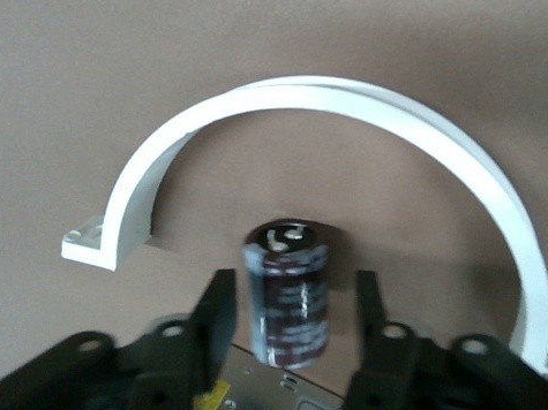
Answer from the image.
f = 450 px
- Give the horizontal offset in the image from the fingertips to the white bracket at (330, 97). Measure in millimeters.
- 13 mm right, roughly.
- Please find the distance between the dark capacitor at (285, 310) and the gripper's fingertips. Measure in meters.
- The gap is 0.017 m.
